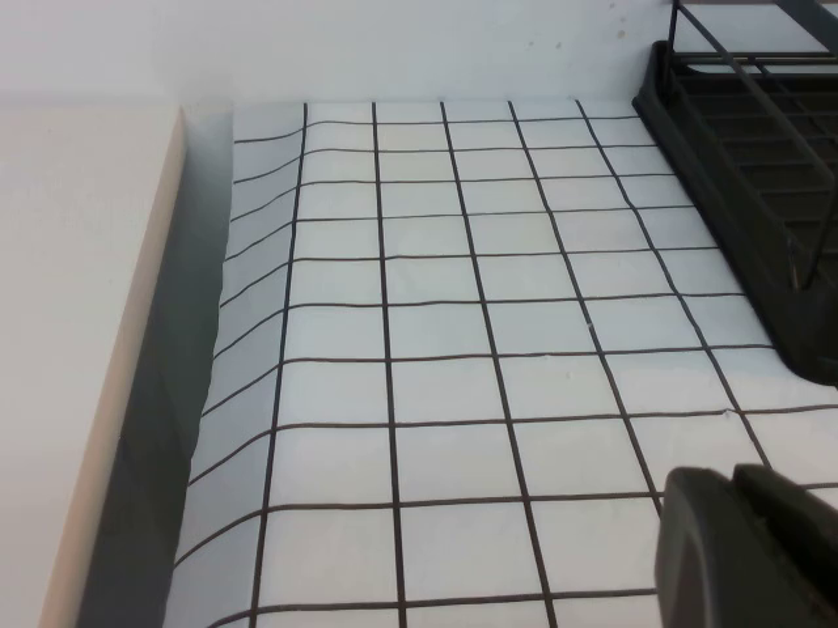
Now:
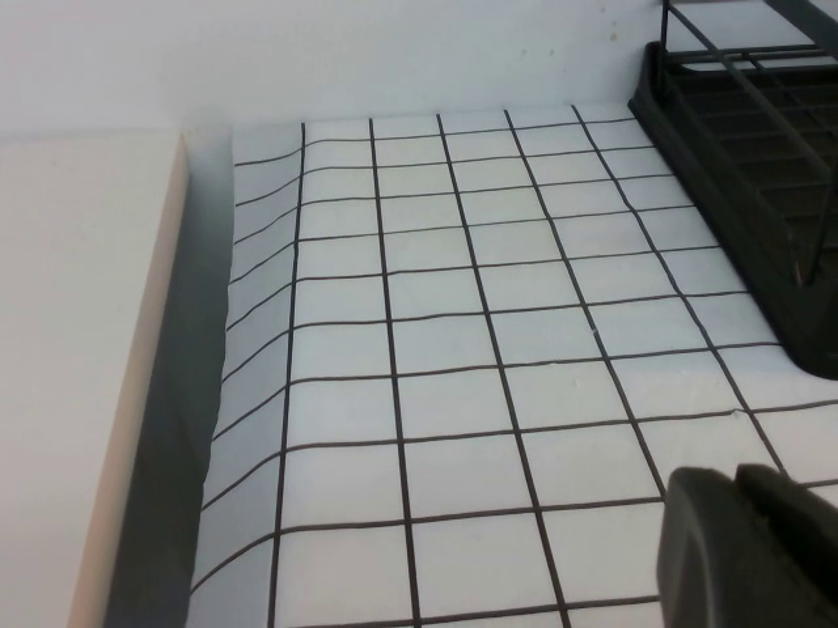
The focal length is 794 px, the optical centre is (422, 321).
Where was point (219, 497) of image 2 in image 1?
[206, 473]
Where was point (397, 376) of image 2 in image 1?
[391, 360]
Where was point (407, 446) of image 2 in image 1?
[399, 431]
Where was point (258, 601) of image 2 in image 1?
[243, 577]
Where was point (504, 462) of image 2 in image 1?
[495, 450]
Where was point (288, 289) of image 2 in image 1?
[284, 269]
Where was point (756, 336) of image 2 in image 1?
[750, 338]
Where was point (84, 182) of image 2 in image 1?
[81, 151]
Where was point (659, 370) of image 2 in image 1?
[652, 367]
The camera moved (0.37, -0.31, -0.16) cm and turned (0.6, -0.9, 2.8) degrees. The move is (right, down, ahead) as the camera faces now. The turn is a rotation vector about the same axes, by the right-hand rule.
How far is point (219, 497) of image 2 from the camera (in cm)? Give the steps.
In image 1: (206, 473)
Lens distortion: small
Corrected for the turn = (206, 473) rotated by (-0.6, 0.9, -2.8) degrees = (227, 491)
Disparity in x = 227 - 219 = 8 px, too small to triangulate
Depth: about 32.2 cm
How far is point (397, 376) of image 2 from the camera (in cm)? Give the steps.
In image 1: (391, 360)
Lens distortion: small
Corrected for the turn = (391, 360) rotated by (-0.6, 0.9, -2.8) degrees = (406, 369)
Disparity in x = 406 - 397 = 9 px, too small to triangulate
Depth: about 36.8 cm
